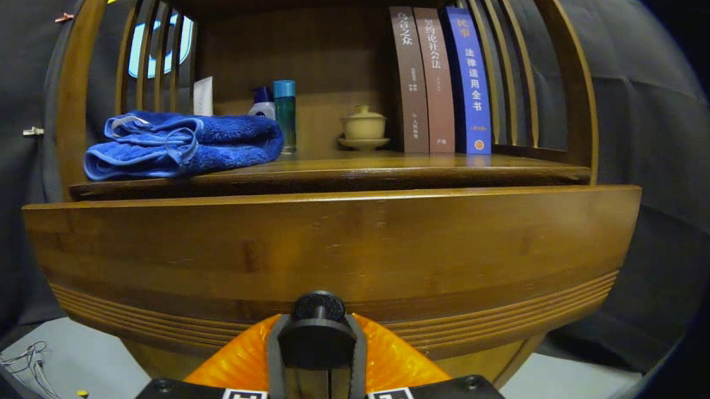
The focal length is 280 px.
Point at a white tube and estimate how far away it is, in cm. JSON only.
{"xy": [203, 95], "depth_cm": 43.3}
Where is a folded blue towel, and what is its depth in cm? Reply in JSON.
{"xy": [180, 143], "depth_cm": 20.8}
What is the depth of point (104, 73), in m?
0.638
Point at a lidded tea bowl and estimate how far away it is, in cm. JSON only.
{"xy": [364, 125], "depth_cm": 42.4}
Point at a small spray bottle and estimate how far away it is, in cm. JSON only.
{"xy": [261, 104], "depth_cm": 45.9}
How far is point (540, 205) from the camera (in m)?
0.143
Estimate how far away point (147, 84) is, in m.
0.330
